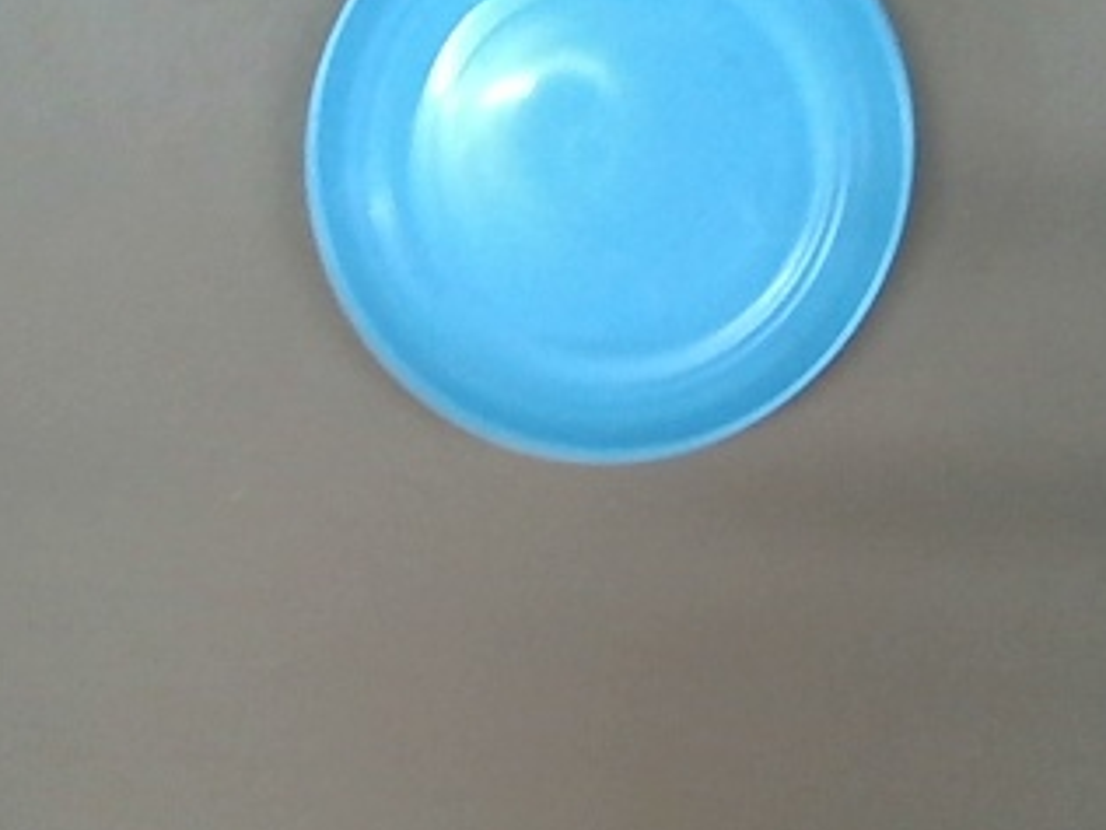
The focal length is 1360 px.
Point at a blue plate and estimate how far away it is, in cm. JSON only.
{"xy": [610, 138], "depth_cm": 46.3}
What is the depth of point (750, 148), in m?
0.460
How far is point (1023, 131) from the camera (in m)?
0.457
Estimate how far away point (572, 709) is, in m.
0.528
